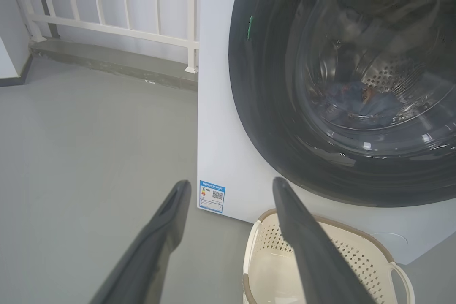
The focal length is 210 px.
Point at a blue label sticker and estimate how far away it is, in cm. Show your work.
Location: (212, 191)
Endpoints: (200, 193), (223, 200)
Apparent size = sqrt((223 - 200)^2 + (200 - 193)^2) = 24 px
Real size: about 6.1 cm
Distance = focal length * real size / apparent size = 210 * 6.1 / 24 = 53.4 cm
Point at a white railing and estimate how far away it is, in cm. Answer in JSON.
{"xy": [189, 42], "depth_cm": 98.6}
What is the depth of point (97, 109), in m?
0.908
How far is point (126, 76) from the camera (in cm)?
113.6
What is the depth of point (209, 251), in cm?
48.5
